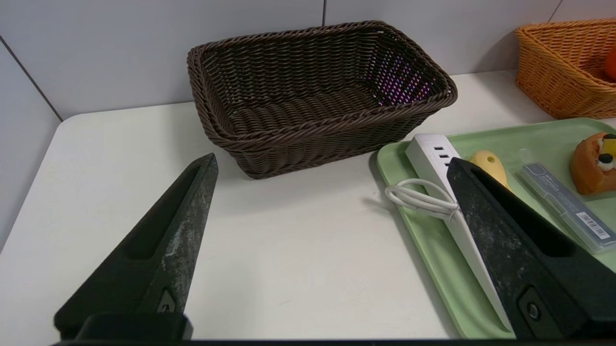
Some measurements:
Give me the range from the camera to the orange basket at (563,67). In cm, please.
approximately 43.6 cm
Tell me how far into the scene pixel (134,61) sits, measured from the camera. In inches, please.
approximately 16.6 in
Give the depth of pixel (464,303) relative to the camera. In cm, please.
approximately 29.6 cm
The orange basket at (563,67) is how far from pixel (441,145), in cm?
approximately 23.0 cm
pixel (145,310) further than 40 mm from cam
yes
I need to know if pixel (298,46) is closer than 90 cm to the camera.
yes
